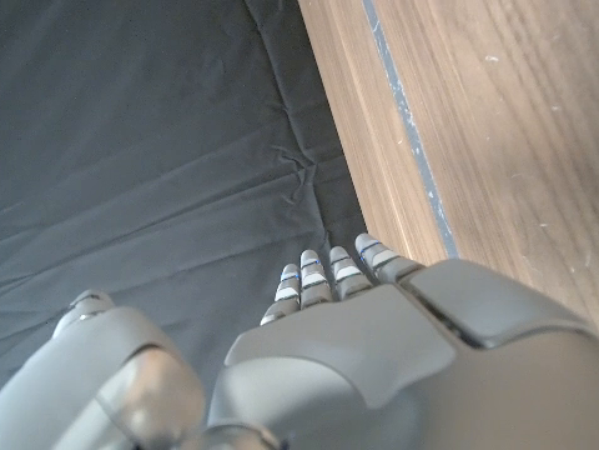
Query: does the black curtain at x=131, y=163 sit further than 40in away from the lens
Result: no
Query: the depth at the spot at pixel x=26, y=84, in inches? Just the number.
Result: 23.9
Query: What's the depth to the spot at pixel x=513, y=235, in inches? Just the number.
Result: 6.8
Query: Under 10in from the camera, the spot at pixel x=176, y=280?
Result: no
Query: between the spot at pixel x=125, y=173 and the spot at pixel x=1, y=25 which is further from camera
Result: spot at pixel x=1, y=25
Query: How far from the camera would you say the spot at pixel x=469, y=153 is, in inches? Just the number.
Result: 7.5
